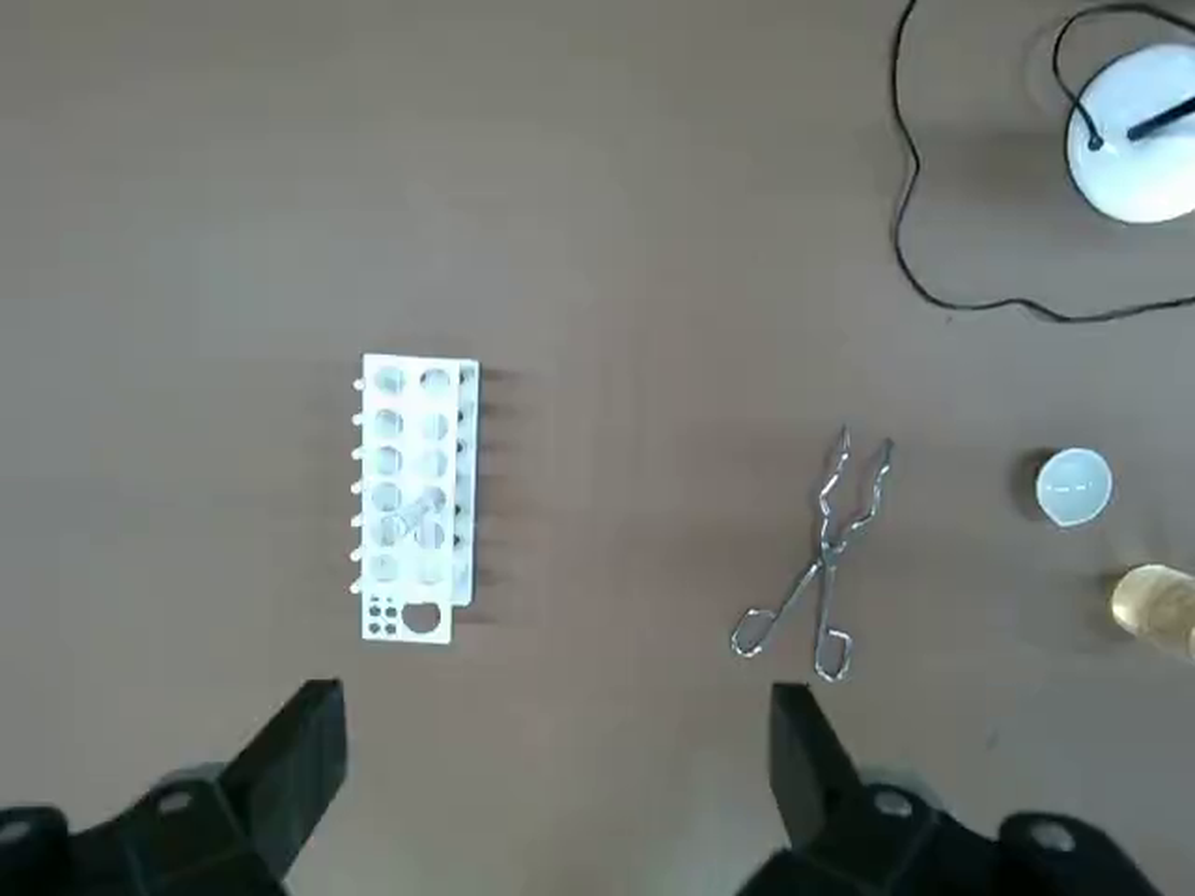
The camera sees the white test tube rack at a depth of 55 centimetres.
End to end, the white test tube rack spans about 22 centimetres.
